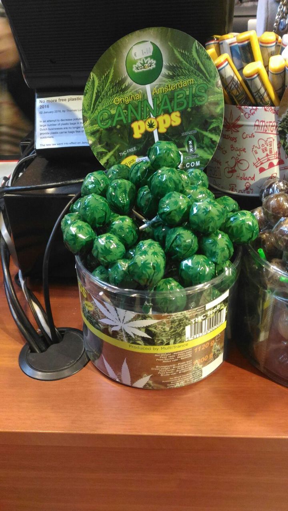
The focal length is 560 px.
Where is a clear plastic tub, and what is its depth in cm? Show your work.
Location: (157, 332)
Edges: (83, 332), (229, 328)
Size in pixels = sqrt((229 - 83)^2 + (332 - 328)^2) = 146 px
Real size: about 13.3 cm
Distance = focal length * real size / size in pixels = 560 * 13.3 / 146 = 51.0 cm
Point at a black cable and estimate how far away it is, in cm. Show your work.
Location: (45, 270)
Edges: (53, 343), (76, 193)
Size in pixels = sqrt((76 - 53)^2 + (343 - 193)^2) = 152 px
Real size: about 15.9 cm
Distance = focal length * real size / size in pixels = 560 * 15.9 / 152 = 58.6 cm
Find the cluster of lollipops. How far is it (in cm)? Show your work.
Location: (155, 225)
Edges: (65, 217), (257, 234)
Size in pixels = sqrt((257 - 65)^2 + (234 - 217)^2) = 193 px
Real size: about 16.7 cm
Distance = focal length * real size / size in pixels = 560 * 16.7 / 193 = 48.5 cm
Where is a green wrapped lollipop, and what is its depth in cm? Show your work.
Location: (147, 267)
Edges: (139, 284), (156, 250)
Size in pixels = sqrt((156 - 139)^2 + (284 - 250)^2) = 38 px
Real size: about 3.0 cm
Distance = focal length * real size / size in pixels = 560 * 3.0 / 38 = 44.2 cm
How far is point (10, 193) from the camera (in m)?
0.618
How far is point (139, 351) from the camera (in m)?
0.503
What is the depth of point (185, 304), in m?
0.482
